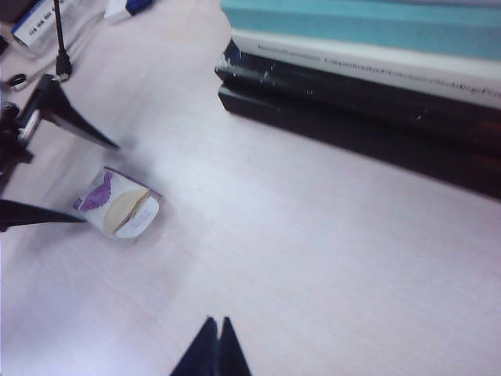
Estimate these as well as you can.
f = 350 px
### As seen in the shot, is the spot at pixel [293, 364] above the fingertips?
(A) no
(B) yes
(A) no

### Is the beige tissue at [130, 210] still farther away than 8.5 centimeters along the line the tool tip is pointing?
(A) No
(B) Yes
(B) Yes

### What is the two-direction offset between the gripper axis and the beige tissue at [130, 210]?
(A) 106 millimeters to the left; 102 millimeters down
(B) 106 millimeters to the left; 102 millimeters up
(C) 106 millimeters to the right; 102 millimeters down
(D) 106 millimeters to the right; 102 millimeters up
(A) 106 millimeters to the left; 102 millimeters down

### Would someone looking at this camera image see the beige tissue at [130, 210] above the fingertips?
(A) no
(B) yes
(B) yes

